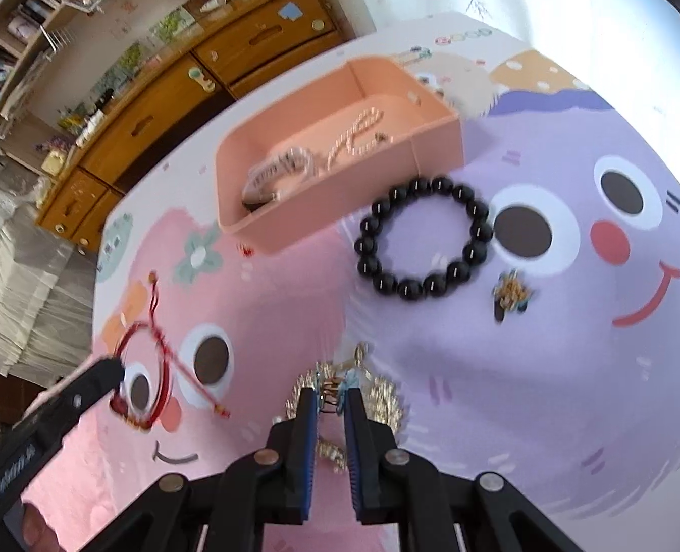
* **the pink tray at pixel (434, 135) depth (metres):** 0.17
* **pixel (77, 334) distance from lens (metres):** 1.13
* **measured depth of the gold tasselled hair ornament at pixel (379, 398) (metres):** 0.16
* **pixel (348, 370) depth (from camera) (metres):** 0.18
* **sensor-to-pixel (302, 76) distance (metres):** 0.34
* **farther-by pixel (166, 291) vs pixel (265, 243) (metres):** 0.06
